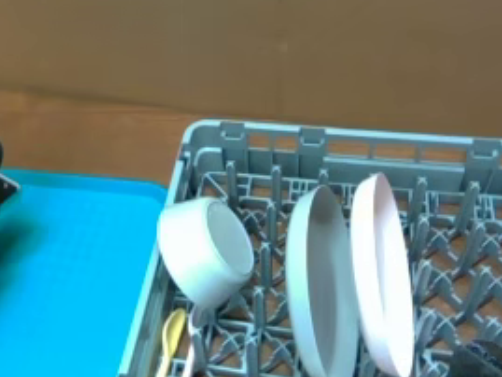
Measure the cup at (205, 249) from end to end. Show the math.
Actual size ~ 10.3 cm
Opposite edges: (183, 203), (229, 296)
Apparent size = sqrt((229 - 183)**2 + (296 - 203)**2) = 104 px
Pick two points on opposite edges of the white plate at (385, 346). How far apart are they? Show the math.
Actual size ~ 16.2 cm
Opposite edges: (371, 178), (392, 373)
Apparent size = sqrt((392 - 371)**2 + (373 - 178)**2) = 196 px
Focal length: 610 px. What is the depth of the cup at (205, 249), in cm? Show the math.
Distance from the camera = focal length * actual size / apparent size = 610 * 10.3 / 104 = 60.4 cm
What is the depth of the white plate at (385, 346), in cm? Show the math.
Distance from the camera = focal length * actual size / apparent size = 610 * 16.2 / 196 = 50.4 cm
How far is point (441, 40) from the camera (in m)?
0.70
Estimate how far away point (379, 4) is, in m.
0.69
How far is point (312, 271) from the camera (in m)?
0.54
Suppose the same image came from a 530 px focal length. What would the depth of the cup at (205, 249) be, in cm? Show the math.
Distance from the camera = focal length * actual size / apparent size = 530 * 10.3 / 104 = 52.5 cm
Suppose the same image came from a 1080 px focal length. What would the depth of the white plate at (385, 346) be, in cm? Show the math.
Distance from the camera = focal length * actual size / apparent size = 1080 * 16.2 / 196 = 89.3 cm
